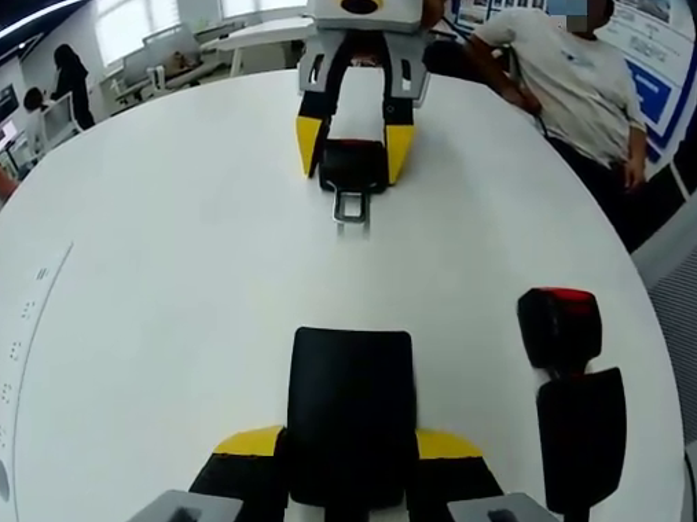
The depth of the surface at x=103, y=316 is 149 mm.
Between the surface at x=561, y=294 and the surface at x=343, y=378, the one more in the foreground is the surface at x=343, y=378.
In camera coordinates, the surface at x=299, y=334 has a depth of 118 mm.
The estimated distance from the surface at x=561, y=294 to the surface at x=542, y=252 is 73 mm.
With the surface at x=542, y=252 set to zero depth, the surface at x=330, y=135 sits at 93 mm.
